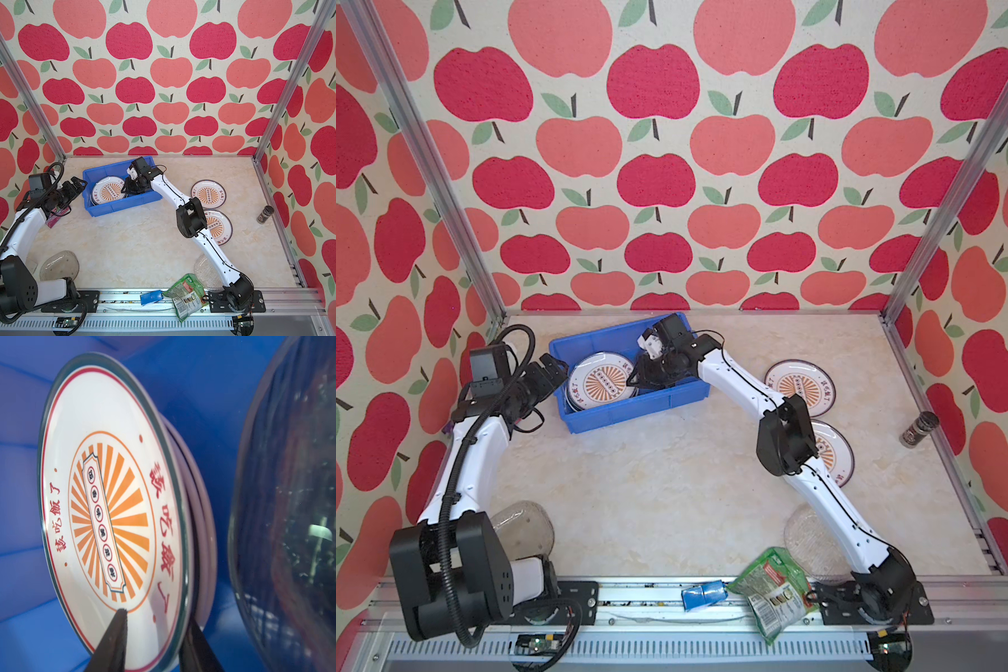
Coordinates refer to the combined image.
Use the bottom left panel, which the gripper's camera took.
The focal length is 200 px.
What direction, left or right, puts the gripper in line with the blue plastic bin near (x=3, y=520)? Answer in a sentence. To bring the tool in line with the blue plastic bin near (x=3, y=520), nudge it left.
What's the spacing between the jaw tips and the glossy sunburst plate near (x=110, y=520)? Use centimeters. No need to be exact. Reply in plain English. Straight-line range from the fingertips to the glossy sunburst plate near (x=110, y=520): 6 cm.
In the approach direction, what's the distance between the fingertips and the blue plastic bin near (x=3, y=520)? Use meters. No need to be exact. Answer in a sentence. Projected onto the approach axis, the distance from the fingertips to the blue plastic bin near (x=3, y=520) comes to 0.10 m.
